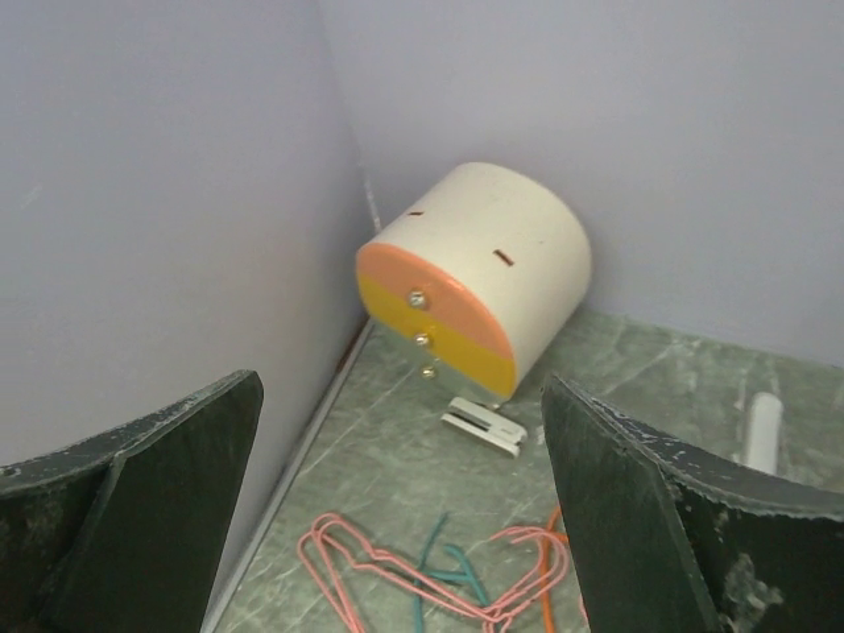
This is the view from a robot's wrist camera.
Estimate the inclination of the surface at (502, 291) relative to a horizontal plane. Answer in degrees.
38°
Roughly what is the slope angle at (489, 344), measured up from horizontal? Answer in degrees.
87°
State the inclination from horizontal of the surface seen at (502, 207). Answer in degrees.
8°
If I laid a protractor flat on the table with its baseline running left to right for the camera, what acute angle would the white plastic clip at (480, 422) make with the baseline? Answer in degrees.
31°
